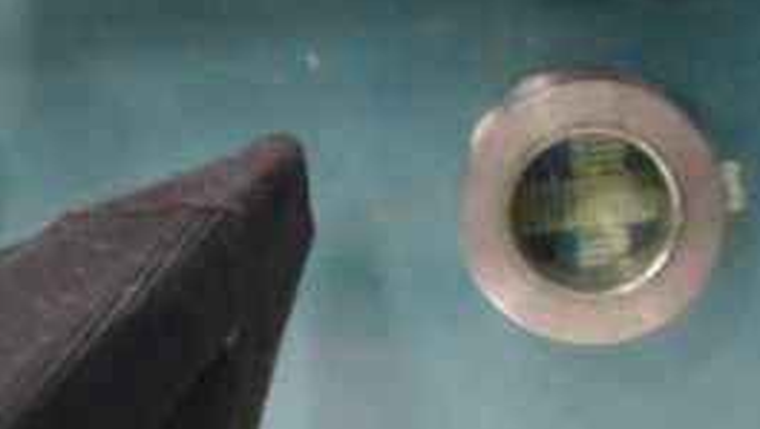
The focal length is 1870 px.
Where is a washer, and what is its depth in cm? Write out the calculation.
Location: (554, 116)
Opposite edges: (594, 73), (594, 344)
Span in the image = 344 − 73 = 271 px
Actual span ≈ 2.6 cm
Distance from the camera = focal length × actual span ÷ span in the image = 1870 × 2.6 ÷ 271 = 17.9 cm
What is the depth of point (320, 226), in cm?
18.1
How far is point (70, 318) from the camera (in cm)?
10.9
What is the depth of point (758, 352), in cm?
18.6
